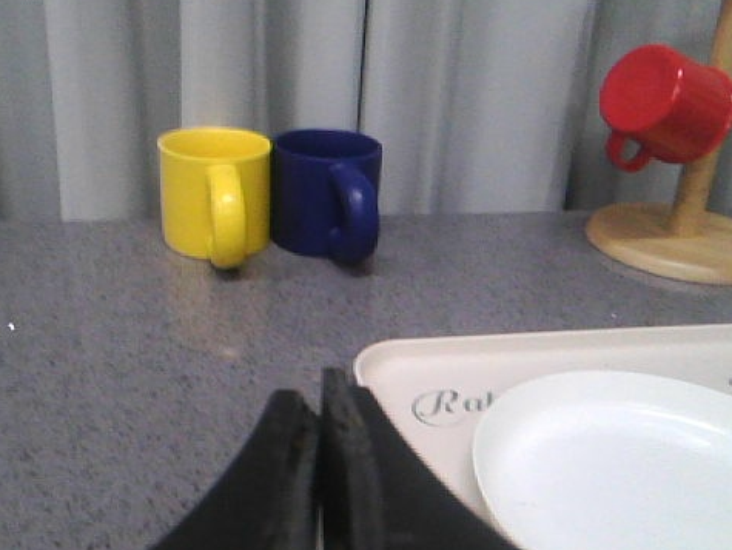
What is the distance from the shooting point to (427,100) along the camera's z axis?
0.67m

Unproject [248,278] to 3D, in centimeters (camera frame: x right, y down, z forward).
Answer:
(-8.8, 0.2, 56.3)

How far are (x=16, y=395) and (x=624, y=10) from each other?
58.0 cm

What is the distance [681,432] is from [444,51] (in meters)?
0.37

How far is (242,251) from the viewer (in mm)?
548

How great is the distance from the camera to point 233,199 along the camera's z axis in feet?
1.75

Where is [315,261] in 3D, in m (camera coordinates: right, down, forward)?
(-0.040, -0.011, 0.595)

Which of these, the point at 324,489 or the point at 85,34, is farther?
the point at 85,34

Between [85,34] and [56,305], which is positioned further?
[85,34]

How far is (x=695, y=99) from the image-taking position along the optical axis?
0.54m

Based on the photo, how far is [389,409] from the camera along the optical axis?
424 mm

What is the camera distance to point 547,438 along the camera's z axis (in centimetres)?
40.5

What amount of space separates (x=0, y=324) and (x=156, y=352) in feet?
0.36

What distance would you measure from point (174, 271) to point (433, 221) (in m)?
0.24

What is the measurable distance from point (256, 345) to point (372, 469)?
39.2cm

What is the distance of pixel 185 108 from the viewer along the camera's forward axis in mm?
622

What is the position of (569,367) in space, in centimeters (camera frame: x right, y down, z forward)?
(12.5, 5.7, 47.6)

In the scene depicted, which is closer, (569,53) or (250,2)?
(250,2)

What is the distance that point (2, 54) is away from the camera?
23.71 inches

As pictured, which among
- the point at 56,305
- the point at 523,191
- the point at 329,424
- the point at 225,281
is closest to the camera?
the point at 329,424

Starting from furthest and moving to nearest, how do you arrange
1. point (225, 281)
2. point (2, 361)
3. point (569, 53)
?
point (569, 53), point (225, 281), point (2, 361)

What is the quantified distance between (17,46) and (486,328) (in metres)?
0.43

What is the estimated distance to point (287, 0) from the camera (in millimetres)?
617
